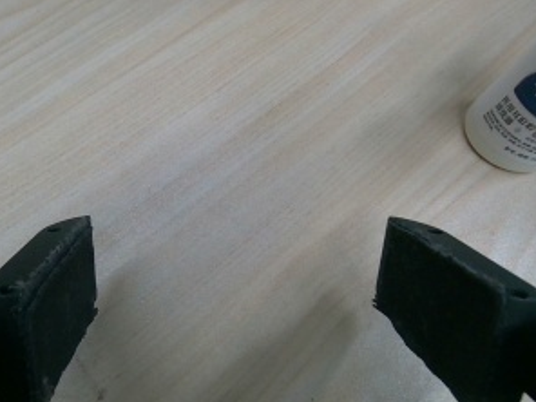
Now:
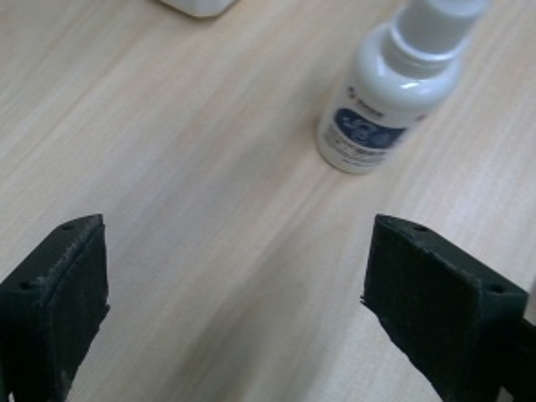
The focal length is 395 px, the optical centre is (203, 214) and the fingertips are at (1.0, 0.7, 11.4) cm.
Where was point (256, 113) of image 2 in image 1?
[393, 82]
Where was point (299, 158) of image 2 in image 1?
[441, 141]
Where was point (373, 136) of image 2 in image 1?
out of view
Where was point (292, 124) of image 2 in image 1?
[436, 101]
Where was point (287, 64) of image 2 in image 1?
[435, 39]
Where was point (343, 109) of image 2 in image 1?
out of view
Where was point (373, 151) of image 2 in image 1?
out of view
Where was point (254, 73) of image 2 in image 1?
[393, 42]
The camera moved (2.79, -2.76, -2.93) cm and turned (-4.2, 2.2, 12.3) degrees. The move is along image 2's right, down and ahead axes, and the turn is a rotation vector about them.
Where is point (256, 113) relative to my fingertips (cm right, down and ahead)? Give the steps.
In image 1: (393, 82)
Lens distortion: small
With the camera's turn undone = (393, 82) rotated by (4.2, -2.2, -12.3) degrees = (345, 15)
Disparity in y = 15 - 113 = -98 px
Pixels from centre = 15 - 214 = -199 px
Depth = (focal length × move down - pixels from centre × move ahead) / disparity = (395 × (-2.76) - (-199) × (-2.93)) / (-98) = (-1090.2 - 583.07) / (-98) = -1673.27 / (-98) = 17.1 cm
Right of the camera = (x - centre x) × depth / focal length = (256 - 203) × 17.1 / 395 = 2.3 cm
Down from the camera = (y - centre y) × depth / focal length = (113 - 214) × 17.1 / 395 = -4.4 cm
Offset = (right, down, depth) - fingertips = (2.3, -4.4, 17.1) - (1.0, 0.7, 11.4) = (1.3, -5.1, 5.7) cm
Is that point where the fingertips would close? no
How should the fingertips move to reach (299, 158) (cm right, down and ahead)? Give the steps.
In image 1: (441, 141)
Lens distortion: small
With the camera's turn undone = (441, 141) rotated by (4.2, -2.2, -12.3) degrees = (402, 65)
Disparity in x = 402 - 299 = 103 px
Pixels from centre = 402 - 203 = 199 px
Depth = (focal length × move right - pixels from centre × move ahead) / disparity = (395 × 2.79 - 199 × (-2.93)) / 103 = (1102.05 - (-583.07)) / 103 = 1685.12 / 103 = 16.4 cm
Right of the camera = (x - centre x) × depth / focal length = (299 - 203) × 16.4 / 395 = 4.0 cm
Down from the camera = (y - centre y) × depth / focal length = (158 - 214) × 16.4 / 395 = -2.3 cm
Offset = (right, down, depth) - fingertips = (4.0, -2.3, 16.4) - (1.0, 0.7, 11.4) = (3.0, -3.0, 5.0) cm
Is that point where the fingertips would close? no
